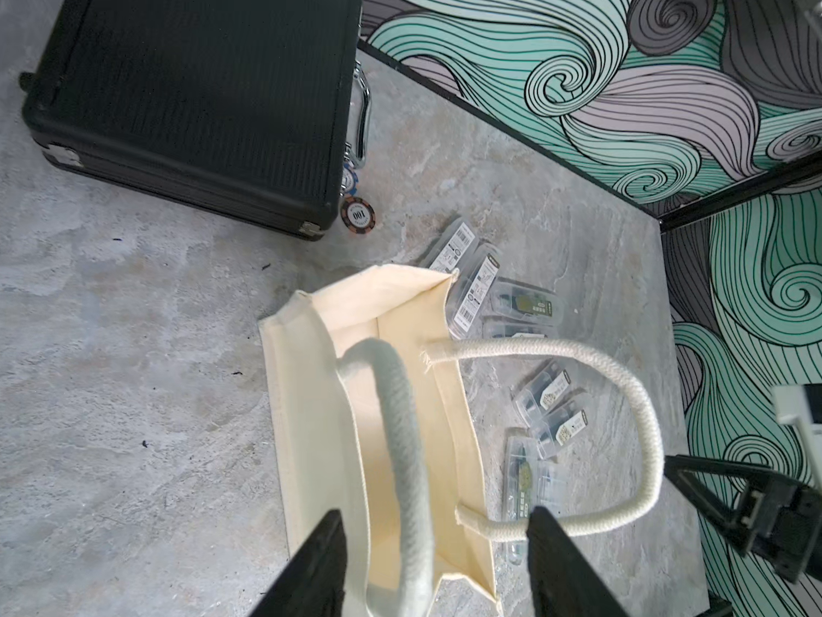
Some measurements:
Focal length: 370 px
### need to line up on the black case located at [190, 86], how much each way
Left: 200 millimetres / up: 106 millimetres.

### With 100 millimetres more along my pointing direction, would I still be short of the black case located at [190, 86]?
Yes.

### Right or left: which way to slide the gripper toward the poker chip located at [358, 213]?
Left.

### The poker chip located at [358, 213]: still ahead of the fingertips after they advance 500 millimetres in the direction they face?
No.

